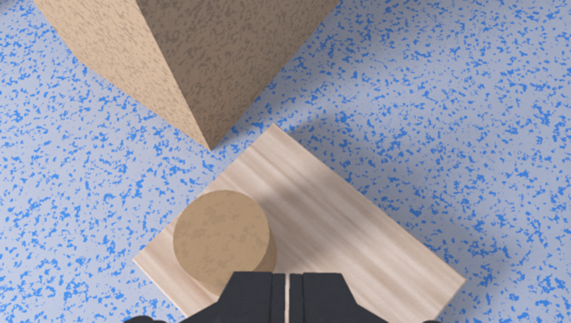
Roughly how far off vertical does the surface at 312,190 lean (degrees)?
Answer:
90 deg.
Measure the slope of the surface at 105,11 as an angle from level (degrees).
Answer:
90 deg.
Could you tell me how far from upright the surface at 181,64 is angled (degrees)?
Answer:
0 deg.
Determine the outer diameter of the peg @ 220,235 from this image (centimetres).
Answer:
2.7 centimetres.
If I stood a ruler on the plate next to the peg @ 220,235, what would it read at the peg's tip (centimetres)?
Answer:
2.2 centimetres.
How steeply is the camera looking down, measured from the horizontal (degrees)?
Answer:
66 deg.
